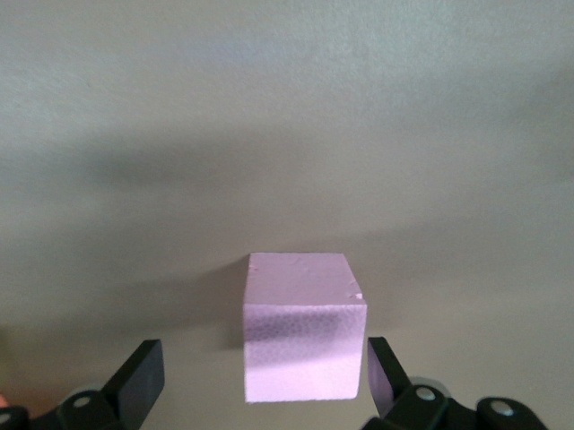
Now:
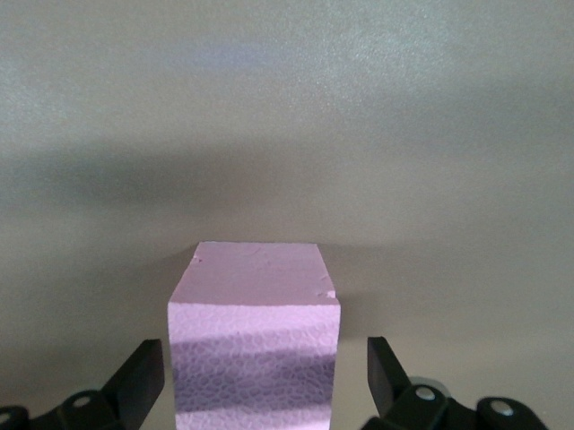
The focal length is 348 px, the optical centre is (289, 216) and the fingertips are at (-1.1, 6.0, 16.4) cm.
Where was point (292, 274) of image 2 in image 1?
[328, 280]
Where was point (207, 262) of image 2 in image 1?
[262, 270]
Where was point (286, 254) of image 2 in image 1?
[321, 263]
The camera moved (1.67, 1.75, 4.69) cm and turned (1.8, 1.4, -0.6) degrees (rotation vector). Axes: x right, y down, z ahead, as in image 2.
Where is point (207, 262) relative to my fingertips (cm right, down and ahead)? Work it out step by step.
Same point in image 1: (262, 270)
Lens distortion: small
Without the rotation = (262, 270) rotated by (-1.8, -1.4, 0.6) degrees = (253, 281)
Disparity in x = 253 − 207 = 46 px
Pixels from centre = 253 − 289 = -36 px
Depth = (focal length × move right − pixels from centre × move ahead) / disparity = (348 × 1.67 − (-36) × 4.69) / 46 = (581.16 − (-168.84)) / 46 = 750 / 46 = 16.3 cm
Right of the camera = (x − centre x) × depth / focal length = (207 − 289) × 16.3 / 348 = -3.8 cm
Down from the camera = (y − centre y) × depth / focal length = (262 − 216) × 16.3 / 348 = 2.2 cm
Offset = (right, down, depth) − fingertips = (-3.8, 2.2, 16.3) − (-1.1, 6.0, 16.4) = (-2.7, -3.8, -0.1) cm
Would closing now pinch that exact spot? no
